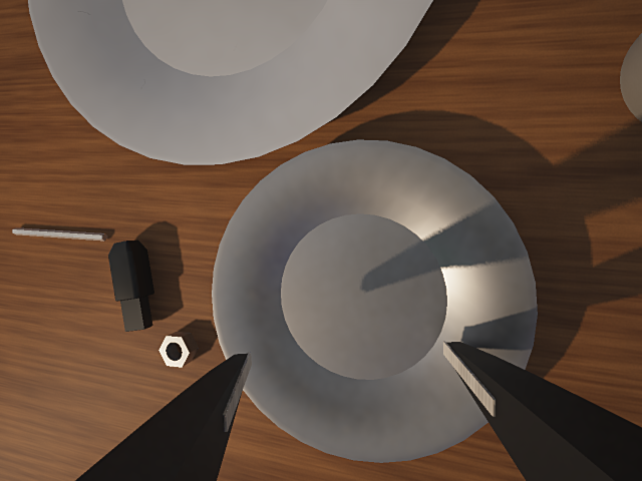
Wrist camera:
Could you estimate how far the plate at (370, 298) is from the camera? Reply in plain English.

The plate at (370, 298) appears at a camera distance of 15.5 centimetres.

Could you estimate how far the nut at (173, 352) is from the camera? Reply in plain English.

The nut at (173, 352) appears at a camera distance of 18.2 centimetres.

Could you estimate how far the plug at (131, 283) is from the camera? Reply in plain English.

The plug at (131, 283) appears at a camera distance of 17.4 centimetres.

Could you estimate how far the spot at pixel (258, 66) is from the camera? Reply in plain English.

The spot at pixel (258, 66) appears at a camera distance of 16.4 centimetres.

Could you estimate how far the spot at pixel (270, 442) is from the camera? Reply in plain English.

The spot at pixel (270, 442) appears at a camera distance of 17.3 centimetres.

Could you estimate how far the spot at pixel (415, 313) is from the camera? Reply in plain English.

The spot at pixel (415, 313) appears at a camera distance of 15.0 centimetres.

